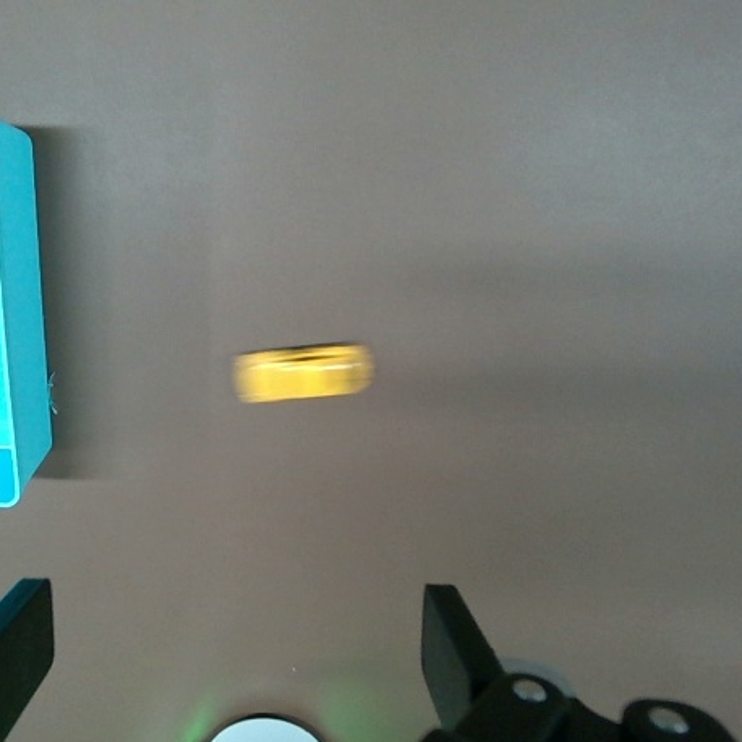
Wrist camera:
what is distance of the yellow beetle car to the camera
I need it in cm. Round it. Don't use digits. sixty centimetres
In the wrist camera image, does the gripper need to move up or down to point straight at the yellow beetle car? up
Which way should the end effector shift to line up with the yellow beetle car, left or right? right
